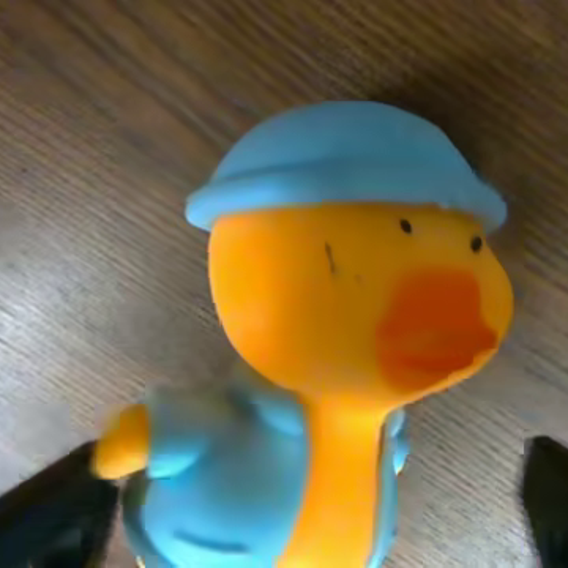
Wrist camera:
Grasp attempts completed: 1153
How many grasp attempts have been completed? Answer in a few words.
1153 grasp attempts
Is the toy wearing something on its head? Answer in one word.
Yes
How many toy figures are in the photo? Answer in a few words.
One toy figure
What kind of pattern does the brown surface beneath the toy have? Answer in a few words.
Wood grain
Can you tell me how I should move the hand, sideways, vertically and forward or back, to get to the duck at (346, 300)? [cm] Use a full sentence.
To bring the fingertips to the duck at (346, 300), the gripper must move 0.4cm to the right, 3.9cm up and 0.7cm back.
